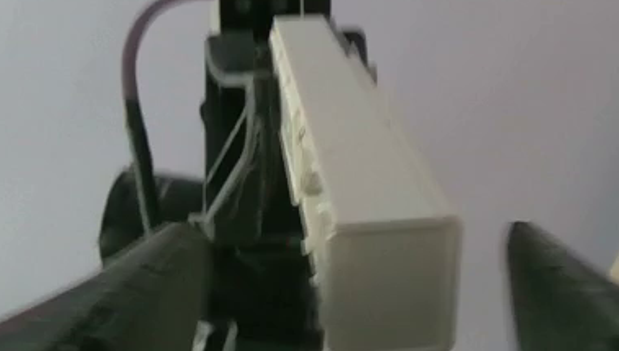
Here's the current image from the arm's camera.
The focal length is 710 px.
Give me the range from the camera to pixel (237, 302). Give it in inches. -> approx. 14.8 in
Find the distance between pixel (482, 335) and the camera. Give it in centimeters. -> approx. 79.8 cm
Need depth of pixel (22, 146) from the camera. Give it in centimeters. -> approx. 76.0 cm
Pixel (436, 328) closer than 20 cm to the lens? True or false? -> true
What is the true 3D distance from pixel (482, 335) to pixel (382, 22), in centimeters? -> approx. 36.9 cm
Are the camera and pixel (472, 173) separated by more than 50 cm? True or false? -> true
